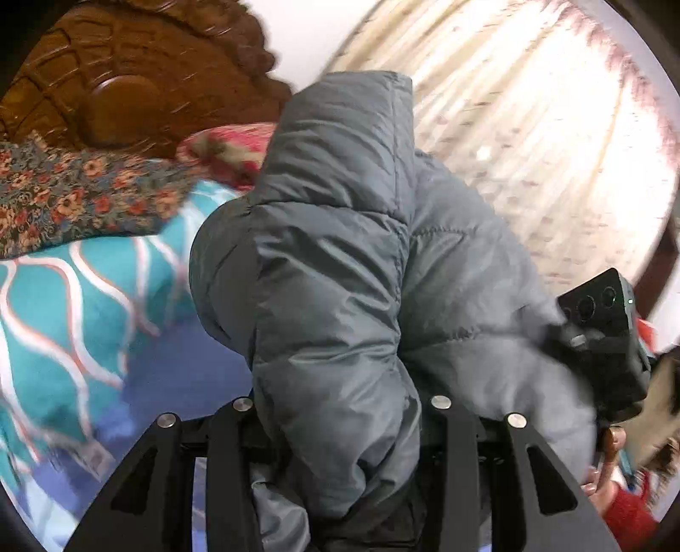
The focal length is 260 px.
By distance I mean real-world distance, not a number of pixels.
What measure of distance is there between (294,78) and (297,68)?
5.1 cm

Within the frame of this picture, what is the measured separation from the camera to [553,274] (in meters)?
1.063

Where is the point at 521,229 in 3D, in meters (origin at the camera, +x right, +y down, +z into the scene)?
(0.891, -0.290, 1.038)

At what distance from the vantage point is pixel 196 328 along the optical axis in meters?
0.294

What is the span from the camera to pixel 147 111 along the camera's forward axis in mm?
342

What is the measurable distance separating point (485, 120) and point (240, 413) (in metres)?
1.343

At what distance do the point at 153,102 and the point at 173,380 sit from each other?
1.810ft

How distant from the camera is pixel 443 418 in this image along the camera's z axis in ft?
0.228

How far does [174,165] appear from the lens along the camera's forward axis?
23.8 cm

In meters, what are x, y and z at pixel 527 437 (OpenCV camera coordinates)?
(0.056, 0.045, 0.054)

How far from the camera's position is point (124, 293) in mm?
177

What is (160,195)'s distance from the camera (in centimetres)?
21.9

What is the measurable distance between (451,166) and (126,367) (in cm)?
127.4

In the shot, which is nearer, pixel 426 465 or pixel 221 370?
pixel 426 465

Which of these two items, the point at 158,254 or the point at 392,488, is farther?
the point at 158,254

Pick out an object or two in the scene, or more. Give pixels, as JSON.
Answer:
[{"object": "grey puffer jacket", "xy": [340, 263]}, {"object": "floral cloth", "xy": [85, 195]}, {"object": "red patterned cushion", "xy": [225, 148]}]

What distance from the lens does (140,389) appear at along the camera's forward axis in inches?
7.61
